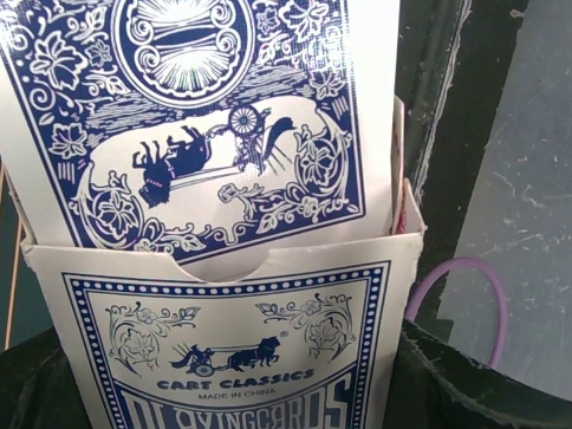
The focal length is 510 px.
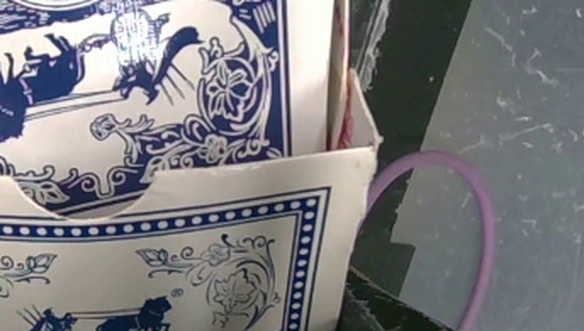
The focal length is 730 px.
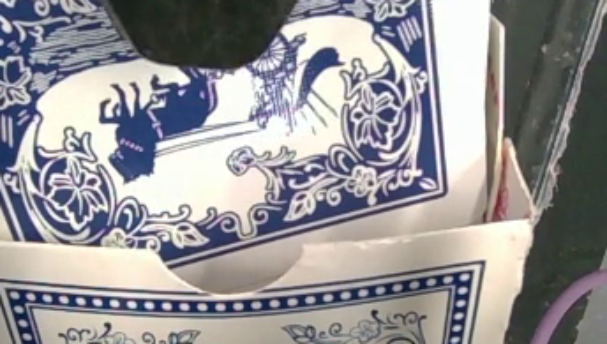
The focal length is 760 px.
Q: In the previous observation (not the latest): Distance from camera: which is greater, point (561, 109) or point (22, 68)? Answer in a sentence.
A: Of point (561, 109) and point (22, 68), the one farther from the camera is point (561, 109).
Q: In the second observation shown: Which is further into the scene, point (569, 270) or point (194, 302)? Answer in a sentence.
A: Of point (569, 270) and point (194, 302), the one farther from the camera is point (569, 270).
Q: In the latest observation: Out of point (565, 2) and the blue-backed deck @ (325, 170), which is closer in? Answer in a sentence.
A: Weighing point (565, 2) against the blue-backed deck @ (325, 170) for camera distance, the nearer is the blue-backed deck @ (325, 170).
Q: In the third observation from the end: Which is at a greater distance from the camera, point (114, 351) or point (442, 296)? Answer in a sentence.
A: Of point (114, 351) and point (442, 296), the camera is farther from point (442, 296).
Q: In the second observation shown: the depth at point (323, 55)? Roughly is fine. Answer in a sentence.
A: Measured from the camera, point (323, 55) is 93 millimeters away.
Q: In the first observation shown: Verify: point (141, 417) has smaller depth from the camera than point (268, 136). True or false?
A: true
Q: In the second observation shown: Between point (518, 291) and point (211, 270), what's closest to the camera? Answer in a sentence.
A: For point (518, 291) versus point (211, 270), closer to the camera is point (211, 270).
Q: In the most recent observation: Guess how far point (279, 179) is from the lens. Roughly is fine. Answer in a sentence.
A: The camera sees point (279, 179) at a depth of 87 millimeters.
